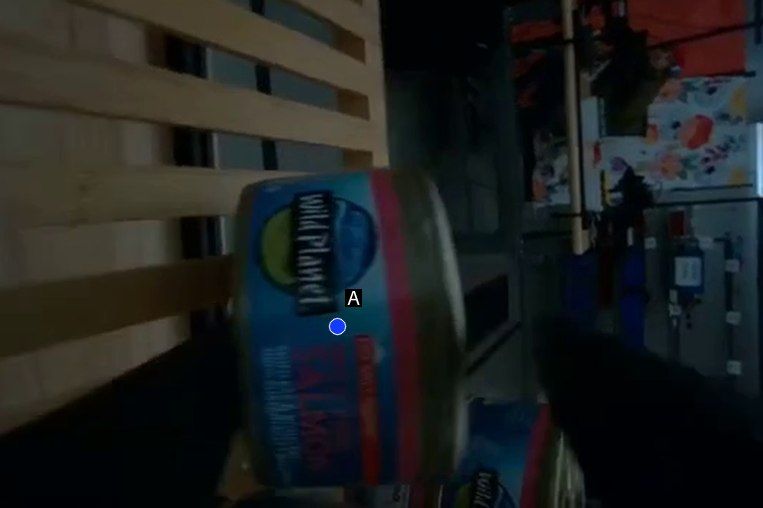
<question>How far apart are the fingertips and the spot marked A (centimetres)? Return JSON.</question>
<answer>{"estimate_cm": 2.1}</answer>
